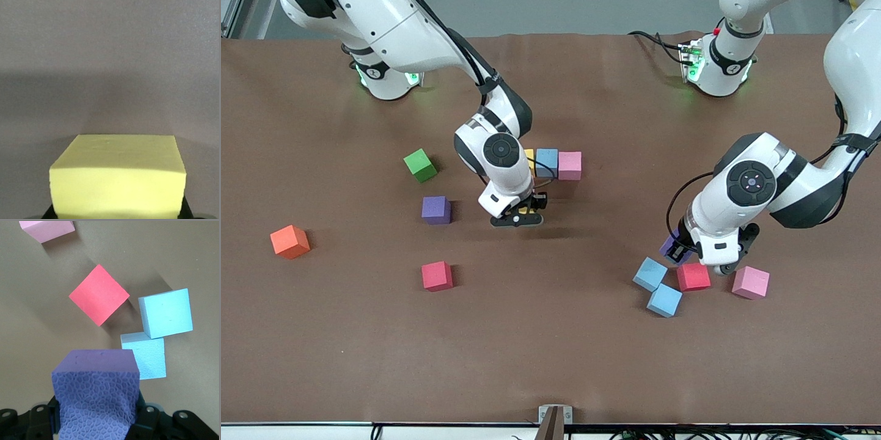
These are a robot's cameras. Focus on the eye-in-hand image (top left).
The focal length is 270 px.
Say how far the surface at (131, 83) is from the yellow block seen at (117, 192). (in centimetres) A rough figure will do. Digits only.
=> 7
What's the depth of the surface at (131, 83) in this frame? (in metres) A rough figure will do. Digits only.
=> 0.17
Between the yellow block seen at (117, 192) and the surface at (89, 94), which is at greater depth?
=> surface at (89, 94)
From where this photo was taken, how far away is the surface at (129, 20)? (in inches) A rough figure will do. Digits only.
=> 6
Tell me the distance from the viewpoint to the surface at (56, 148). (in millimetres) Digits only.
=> 185
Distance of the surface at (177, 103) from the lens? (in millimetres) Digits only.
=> 168
